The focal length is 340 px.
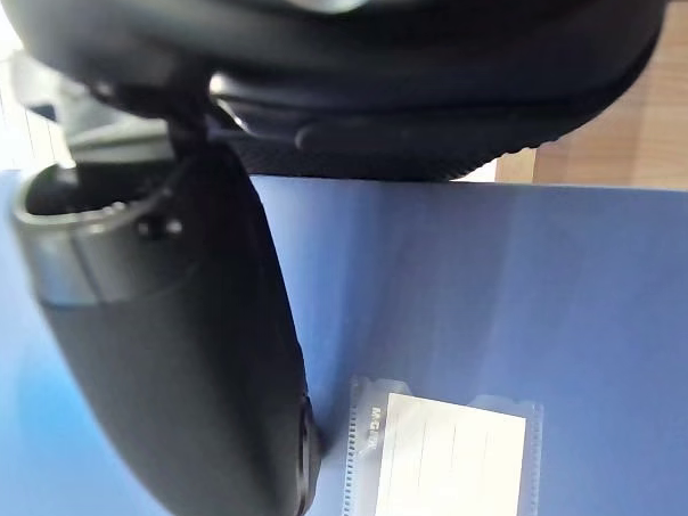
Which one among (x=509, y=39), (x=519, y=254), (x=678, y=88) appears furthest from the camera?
(x=678, y=88)

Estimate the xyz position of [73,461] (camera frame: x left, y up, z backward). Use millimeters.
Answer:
(110, -83, -141)

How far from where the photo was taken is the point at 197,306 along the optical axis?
0.046m

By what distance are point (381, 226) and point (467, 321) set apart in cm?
3.5

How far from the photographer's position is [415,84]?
4.3 centimetres

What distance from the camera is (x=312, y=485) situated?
0.277 ft

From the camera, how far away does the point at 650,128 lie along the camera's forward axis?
0.420 m

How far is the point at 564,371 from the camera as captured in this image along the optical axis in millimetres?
116

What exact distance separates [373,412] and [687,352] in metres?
0.104

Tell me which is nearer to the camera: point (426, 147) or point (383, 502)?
point (426, 147)

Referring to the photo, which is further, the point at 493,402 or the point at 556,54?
the point at 493,402

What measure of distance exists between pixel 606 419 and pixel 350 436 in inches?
3.46

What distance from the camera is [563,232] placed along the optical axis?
90mm

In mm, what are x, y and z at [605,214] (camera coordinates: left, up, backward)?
(-77, 13, -98)

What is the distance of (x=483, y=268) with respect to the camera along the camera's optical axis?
89 millimetres

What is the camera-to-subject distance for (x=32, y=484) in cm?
14.7

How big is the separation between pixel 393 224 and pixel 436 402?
0.075 m
